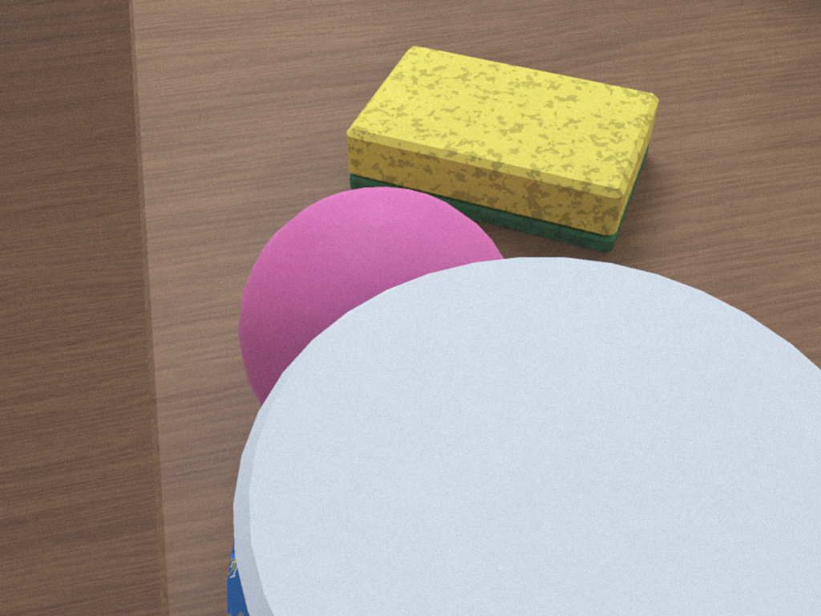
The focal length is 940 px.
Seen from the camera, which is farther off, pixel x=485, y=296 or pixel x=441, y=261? pixel x=441, y=261
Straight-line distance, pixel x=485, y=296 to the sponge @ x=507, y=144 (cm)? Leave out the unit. 17.1
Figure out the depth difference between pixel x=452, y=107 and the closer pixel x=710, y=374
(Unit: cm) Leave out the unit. 18.7
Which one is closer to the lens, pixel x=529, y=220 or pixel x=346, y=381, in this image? pixel x=346, y=381
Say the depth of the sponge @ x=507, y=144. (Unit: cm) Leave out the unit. 28.9
